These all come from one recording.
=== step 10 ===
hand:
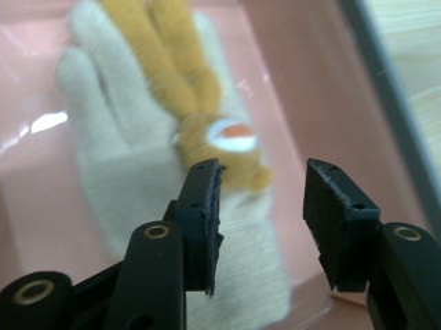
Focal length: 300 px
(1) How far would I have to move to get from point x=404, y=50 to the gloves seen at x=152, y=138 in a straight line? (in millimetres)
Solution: 257
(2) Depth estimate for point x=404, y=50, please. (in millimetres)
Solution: 268
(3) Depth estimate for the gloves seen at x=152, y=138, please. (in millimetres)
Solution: 143
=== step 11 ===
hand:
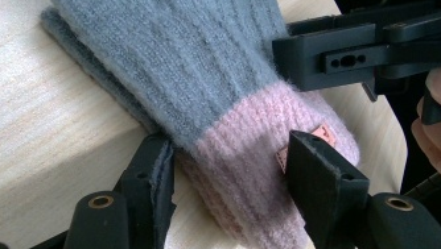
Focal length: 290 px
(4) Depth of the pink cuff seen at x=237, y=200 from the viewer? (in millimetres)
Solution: 104
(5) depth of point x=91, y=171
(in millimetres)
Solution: 91
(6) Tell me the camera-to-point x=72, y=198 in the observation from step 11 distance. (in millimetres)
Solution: 85
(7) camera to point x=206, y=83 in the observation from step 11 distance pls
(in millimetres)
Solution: 109
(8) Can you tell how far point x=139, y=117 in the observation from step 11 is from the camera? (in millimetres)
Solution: 105
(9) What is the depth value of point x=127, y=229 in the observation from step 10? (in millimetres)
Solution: 129
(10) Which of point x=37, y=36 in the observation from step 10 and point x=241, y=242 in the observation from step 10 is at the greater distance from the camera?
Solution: point x=37, y=36 in the observation from step 10
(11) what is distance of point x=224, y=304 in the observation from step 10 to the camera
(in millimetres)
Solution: 136
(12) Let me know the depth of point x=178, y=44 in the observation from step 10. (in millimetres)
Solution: 174
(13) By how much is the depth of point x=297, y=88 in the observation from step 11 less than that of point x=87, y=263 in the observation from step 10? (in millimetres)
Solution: 37
